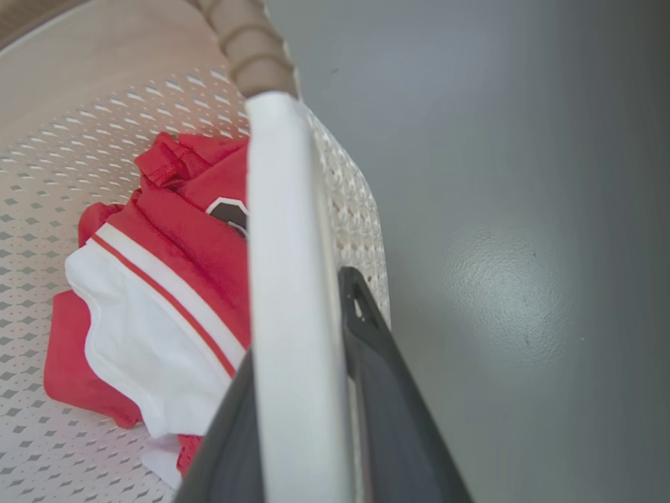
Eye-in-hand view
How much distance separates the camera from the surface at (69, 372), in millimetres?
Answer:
197
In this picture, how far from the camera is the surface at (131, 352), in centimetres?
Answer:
16.8
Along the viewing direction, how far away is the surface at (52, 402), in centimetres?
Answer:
20.6
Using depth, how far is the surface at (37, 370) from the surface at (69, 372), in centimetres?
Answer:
3.5
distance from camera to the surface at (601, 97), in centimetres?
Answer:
25.1
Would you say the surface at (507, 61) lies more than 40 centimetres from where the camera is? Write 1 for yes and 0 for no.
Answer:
0
